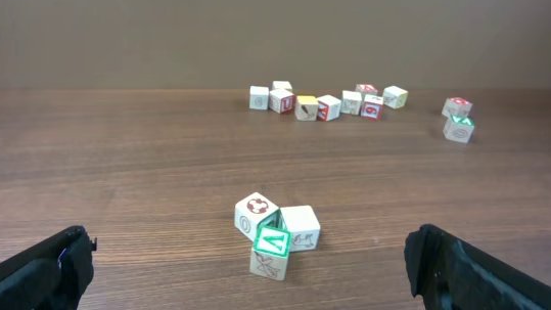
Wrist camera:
The horizontal offset in the image from the tool tip to the small green-printed cube at (x=270, y=249) is 0.5 inches right.
Aligning the fingers with the small green-printed cube at (x=270, y=249), as seen in the wrist camera, takes a vertical move of 5.5 inches down.
The forward offset of the small green-printed cube at (x=270, y=249) from the gripper's fingertips along the gripper's axis is 5.2 inches.
From where the picture was taken, the circle at (x=245, y=224) is about 12.4 inches away.
